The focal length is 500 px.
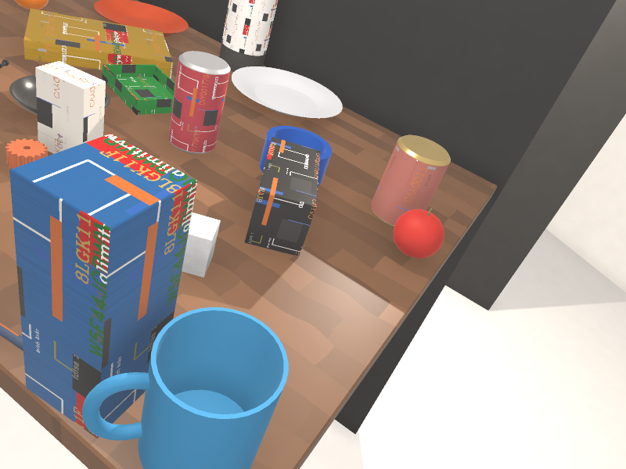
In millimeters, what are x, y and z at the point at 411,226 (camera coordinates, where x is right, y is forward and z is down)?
(119, 608, -10)

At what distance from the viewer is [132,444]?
0.354 m

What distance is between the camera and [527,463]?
57.05 inches

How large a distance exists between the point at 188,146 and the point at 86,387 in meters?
0.417

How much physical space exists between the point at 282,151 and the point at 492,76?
1.434ft

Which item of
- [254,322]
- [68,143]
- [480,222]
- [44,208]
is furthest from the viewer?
[480,222]

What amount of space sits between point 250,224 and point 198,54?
258 mm

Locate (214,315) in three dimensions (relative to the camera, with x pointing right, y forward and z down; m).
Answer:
(-0.069, 0.348, 0.056)

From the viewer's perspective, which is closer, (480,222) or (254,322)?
(254,322)

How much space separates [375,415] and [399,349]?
36.2cm

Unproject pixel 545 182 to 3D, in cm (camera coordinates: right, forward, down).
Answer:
(78.1, 167.8, -17.5)

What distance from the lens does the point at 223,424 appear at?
11.29 inches

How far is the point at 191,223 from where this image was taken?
0.489m

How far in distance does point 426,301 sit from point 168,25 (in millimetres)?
806

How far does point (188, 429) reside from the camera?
29.1cm

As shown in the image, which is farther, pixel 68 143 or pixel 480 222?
pixel 480 222

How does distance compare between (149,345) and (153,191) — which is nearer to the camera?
(153,191)

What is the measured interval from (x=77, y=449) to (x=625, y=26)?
165.9 cm

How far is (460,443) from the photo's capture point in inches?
56.56

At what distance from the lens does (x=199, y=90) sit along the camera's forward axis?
0.632m

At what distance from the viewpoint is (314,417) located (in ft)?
1.356

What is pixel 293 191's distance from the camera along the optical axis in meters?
0.547

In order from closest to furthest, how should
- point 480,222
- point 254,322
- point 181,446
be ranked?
point 181,446
point 254,322
point 480,222
